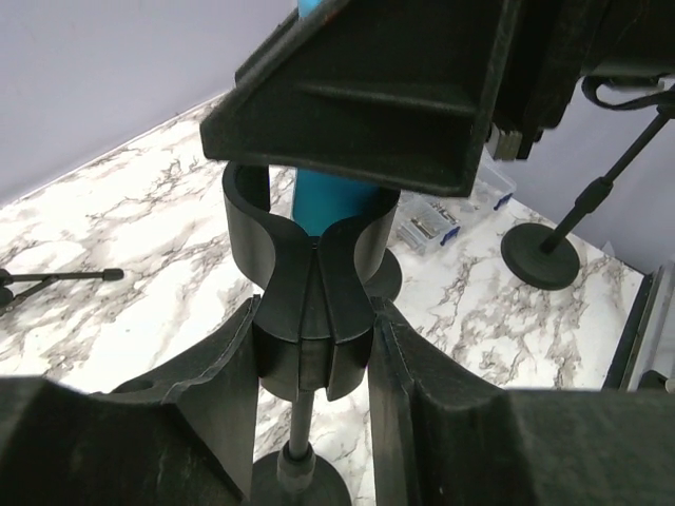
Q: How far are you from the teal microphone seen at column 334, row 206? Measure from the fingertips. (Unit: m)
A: 0.043 meters.
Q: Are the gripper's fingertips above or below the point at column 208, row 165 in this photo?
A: Below.
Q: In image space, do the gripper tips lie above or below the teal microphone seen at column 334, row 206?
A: Below.
